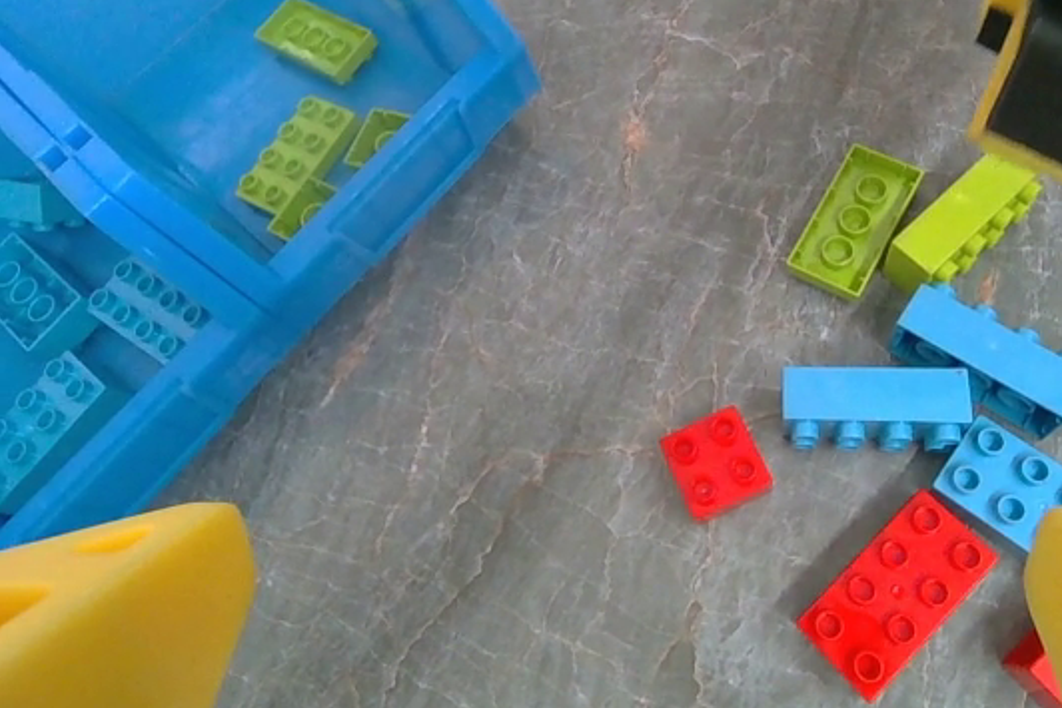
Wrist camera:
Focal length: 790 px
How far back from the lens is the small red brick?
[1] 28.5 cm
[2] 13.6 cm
[1] 28.5 cm
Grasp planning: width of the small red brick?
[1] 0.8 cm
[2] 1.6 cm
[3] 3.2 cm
[3] 3.2 cm
